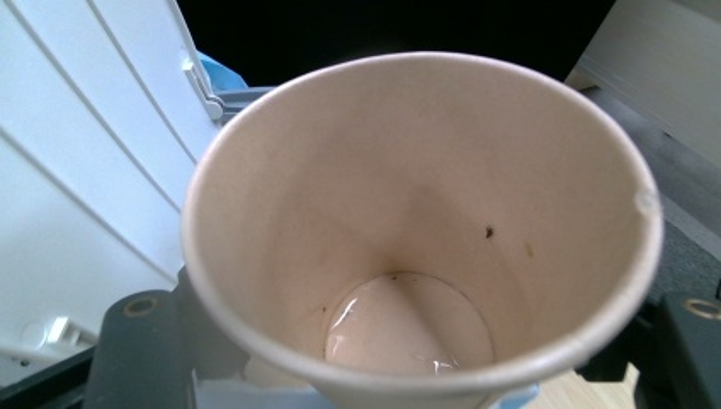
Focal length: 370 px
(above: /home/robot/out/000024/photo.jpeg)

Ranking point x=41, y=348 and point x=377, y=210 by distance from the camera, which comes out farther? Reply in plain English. Between point x=41, y=348 and point x=377, y=210, the greater distance from the camera belongs to point x=377, y=210.
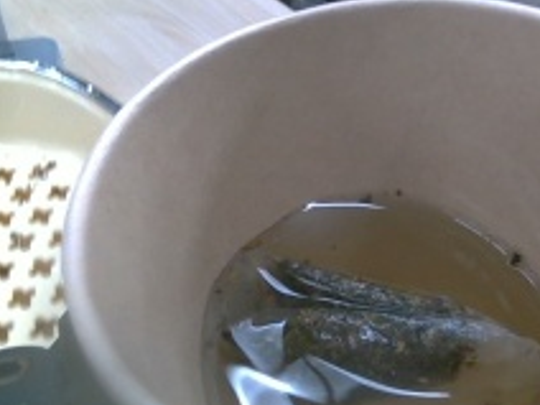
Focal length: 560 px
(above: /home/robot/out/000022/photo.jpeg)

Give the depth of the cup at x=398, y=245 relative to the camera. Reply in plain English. The distance from the camera to the cup at x=398, y=245 is 0.130 meters.
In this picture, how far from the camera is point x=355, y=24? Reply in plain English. The z-distance from the camera to point x=355, y=24 is 0.099 meters.
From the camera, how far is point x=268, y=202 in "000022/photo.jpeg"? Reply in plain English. The depth of point x=268, y=202 in "000022/photo.jpeg" is 0.127 meters.
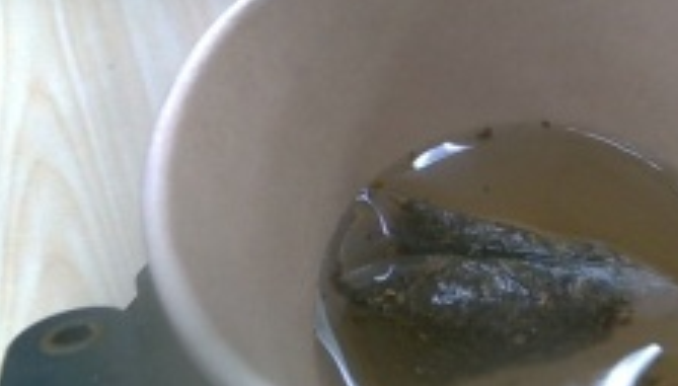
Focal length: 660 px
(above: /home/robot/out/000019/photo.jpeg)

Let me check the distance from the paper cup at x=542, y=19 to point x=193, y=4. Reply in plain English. The estimated distance from point x=193, y=4 to the paper cup at x=542, y=19 is 0.202 meters.
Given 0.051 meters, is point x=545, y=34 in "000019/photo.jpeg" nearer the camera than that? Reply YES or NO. NO.
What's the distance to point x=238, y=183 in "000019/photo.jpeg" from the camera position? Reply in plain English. The image puts point x=238, y=183 in "000019/photo.jpeg" at a depth of 0.088 meters.
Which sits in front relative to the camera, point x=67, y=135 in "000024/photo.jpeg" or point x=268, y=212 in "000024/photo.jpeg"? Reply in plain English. Comparing point x=67, y=135 in "000024/photo.jpeg" with point x=268, y=212 in "000024/photo.jpeg", the nearer to the camera is point x=268, y=212 in "000024/photo.jpeg".
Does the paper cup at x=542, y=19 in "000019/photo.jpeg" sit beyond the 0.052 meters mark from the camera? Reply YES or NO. YES.
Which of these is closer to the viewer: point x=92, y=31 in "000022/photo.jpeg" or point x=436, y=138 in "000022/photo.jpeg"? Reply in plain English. Point x=92, y=31 in "000022/photo.jpeg" and point x=436, y=138 in "000022/photo.jpeg" differ in depth, and the closer of them is point x=436, y=138 in "000022/photo.jpeg".
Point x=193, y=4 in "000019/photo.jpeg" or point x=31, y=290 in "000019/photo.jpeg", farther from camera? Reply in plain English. Of point x=193, y=4 in "000019/photo.jpeg" and point x=31, y=290 in "000019/photo.jpeg", the more remote from the camera is point x=193, y=4 in "000019/photo.jpeg".
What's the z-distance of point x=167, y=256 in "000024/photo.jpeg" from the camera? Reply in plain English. The depth of point x=167, y=256 in "000024/photo.jpeg" is 0.170 meters.
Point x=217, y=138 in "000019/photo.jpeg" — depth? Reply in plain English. Point x=217, y=138 in "000019/photo.jpeg" appears at a camera distance of 0.084 meters.
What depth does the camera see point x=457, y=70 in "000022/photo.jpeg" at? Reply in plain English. Point x=457, y=70 in "000022/photo.jpeg" is at a depth of 0.102 meters.
